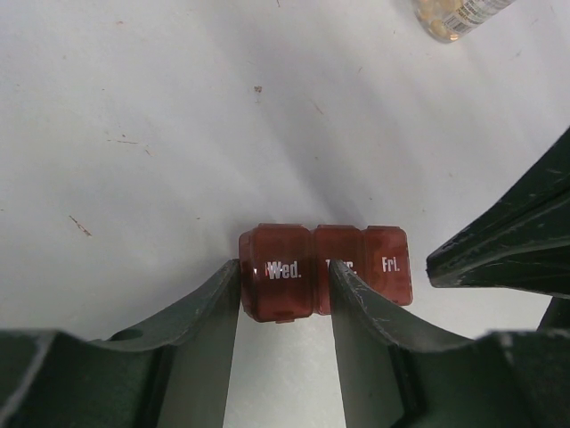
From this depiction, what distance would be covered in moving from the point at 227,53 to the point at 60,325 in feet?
0.464

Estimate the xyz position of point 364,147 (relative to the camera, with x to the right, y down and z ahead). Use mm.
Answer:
(46, -41, 207)

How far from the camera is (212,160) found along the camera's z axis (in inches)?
6.38

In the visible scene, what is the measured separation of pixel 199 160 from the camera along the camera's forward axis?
6.27 inches

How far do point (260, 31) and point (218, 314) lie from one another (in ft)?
0.502

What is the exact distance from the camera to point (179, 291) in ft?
0.479

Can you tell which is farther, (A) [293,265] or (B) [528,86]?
(B) [528,86]

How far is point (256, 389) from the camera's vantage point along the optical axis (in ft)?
0.506

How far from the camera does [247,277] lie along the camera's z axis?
143 mm

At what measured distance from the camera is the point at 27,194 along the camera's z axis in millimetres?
127

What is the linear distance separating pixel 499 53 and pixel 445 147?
0.128 metres

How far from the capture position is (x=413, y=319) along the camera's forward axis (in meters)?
0.088

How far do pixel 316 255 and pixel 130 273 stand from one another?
0.077 metres

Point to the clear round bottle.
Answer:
[459, 13]

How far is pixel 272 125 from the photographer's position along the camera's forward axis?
0.591 ft

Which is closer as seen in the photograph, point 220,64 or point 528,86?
point 220,64

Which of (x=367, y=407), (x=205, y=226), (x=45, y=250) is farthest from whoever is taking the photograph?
(x=205, y=226)

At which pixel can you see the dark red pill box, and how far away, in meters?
(341, 243), 0.160 meters

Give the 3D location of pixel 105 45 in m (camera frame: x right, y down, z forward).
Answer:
(-0.079, -0.073, 0.148)
